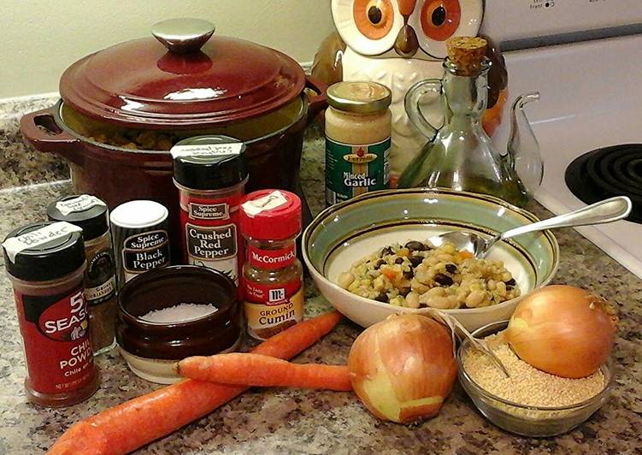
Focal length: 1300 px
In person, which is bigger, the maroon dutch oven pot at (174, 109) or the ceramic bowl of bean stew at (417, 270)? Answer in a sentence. Of the maroon dutch oven pot at (174, 109) and the ceramic bowl of bean stew at (417, 270), the one you would call bigger is the maroon dutch oven pot.
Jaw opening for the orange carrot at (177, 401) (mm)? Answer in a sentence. The true width of the orange carrot at (177, 401) is 29 millimeters.
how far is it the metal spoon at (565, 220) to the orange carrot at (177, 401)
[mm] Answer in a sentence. The Euclidean distance from the metal spoon at (565, 220) to the orange carrot at (177, 401) measures 347 millimeters.
